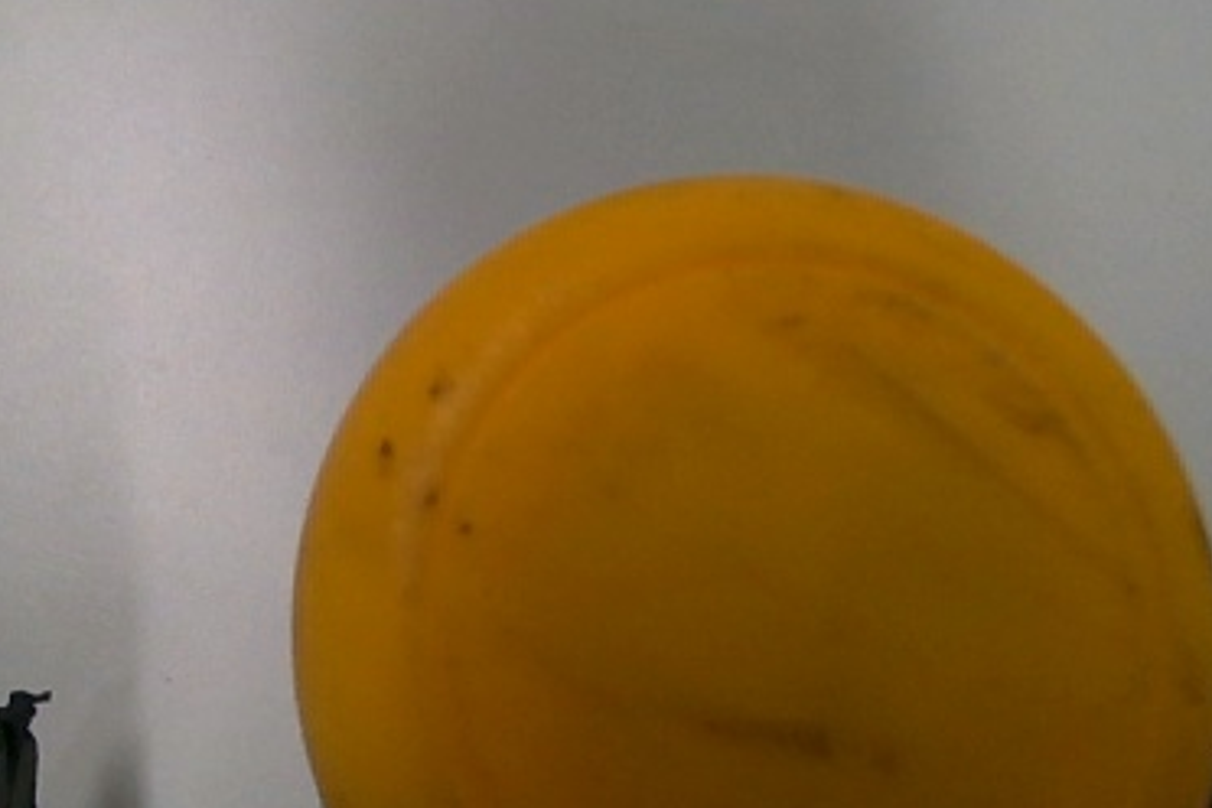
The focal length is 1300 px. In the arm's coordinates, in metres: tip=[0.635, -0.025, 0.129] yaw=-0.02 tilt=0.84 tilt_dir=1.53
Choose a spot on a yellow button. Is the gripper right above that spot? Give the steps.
Yellow button: at (764, 623)
Going straight down, the gripper lands at: (554, 753)
Error right in the picture ≈ 0.005 m
Error up in the picture ≈ 0.002 m
Picture right, in the arm's axes = (cos(yaw), sin(yaw)) = (cos(-0.02), sin(-0.02)) = (1.000, -0.020)
Picture up, in the arm's axes = (-sin(yaw), cos(yaw)) = (0.020, 1.000)
Move = error right · picture right + error up · picture up = 0.005 · (1.000, -0.020) + 0.002 · (0.020, 1.000) = (0.005, 0.002) m
Target = tip + move = (0.635, -0.025) + (0.005, 0.002) = (0.640, -0.023) m
Distance to move = √(0.005² + 0.002²) = 0.005 m
Lined up (within 0.02 m)? 0.005 < 0.02, so yes
